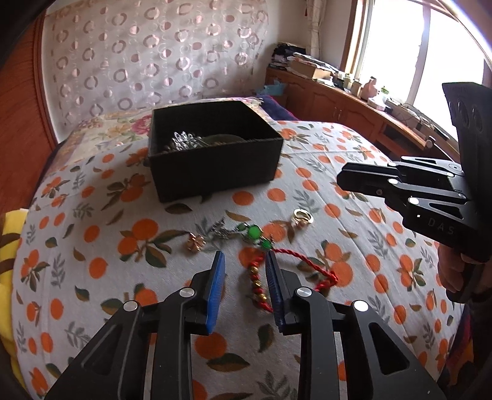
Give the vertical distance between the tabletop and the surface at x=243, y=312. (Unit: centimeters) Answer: 0 centimetres
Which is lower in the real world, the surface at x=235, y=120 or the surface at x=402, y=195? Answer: the surface at x=235, y=120
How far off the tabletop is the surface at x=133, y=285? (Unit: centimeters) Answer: 0 centimetres
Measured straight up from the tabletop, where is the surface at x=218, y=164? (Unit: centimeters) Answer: 4 centimetres
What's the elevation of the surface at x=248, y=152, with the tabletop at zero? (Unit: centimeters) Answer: 5 centimetres
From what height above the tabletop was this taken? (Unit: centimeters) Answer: 14 centimetres
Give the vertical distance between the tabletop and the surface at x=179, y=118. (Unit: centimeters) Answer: 4 centimetres
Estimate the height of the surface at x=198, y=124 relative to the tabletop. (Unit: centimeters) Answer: 3 centimetres
